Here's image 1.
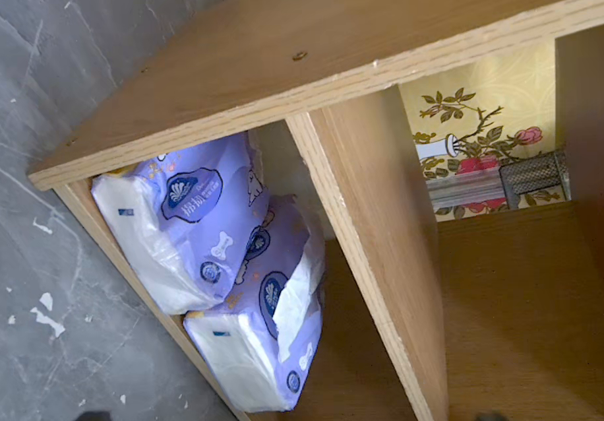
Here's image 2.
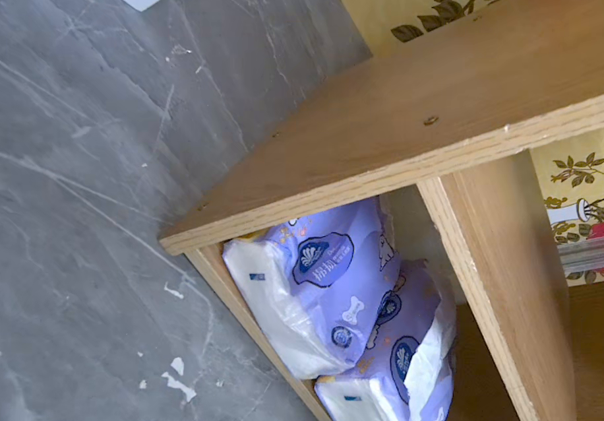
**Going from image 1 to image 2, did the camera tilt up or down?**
up

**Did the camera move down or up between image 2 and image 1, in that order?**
down

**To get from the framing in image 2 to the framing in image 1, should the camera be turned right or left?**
right

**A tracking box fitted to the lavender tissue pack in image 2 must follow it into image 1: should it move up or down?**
up

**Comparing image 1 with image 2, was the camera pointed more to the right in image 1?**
yes

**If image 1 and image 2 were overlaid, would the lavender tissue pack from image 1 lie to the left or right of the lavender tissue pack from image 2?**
left

